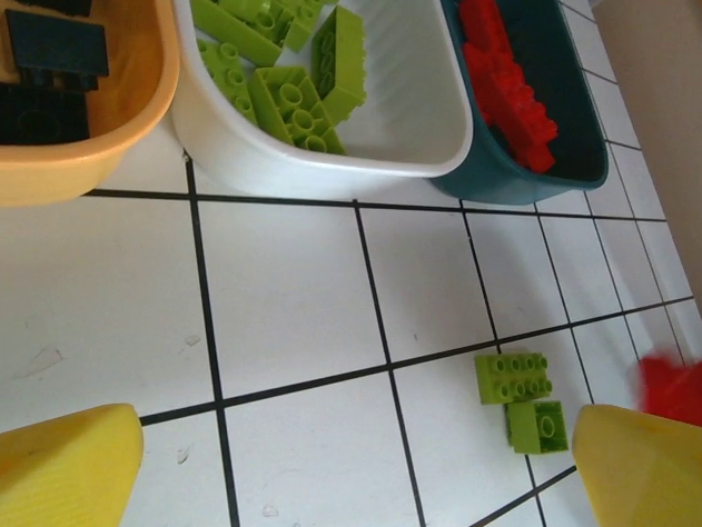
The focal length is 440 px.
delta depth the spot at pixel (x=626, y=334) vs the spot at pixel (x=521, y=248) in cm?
About 5.8 centimeters
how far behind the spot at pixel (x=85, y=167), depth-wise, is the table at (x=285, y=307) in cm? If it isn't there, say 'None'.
About 8.2 centimeters
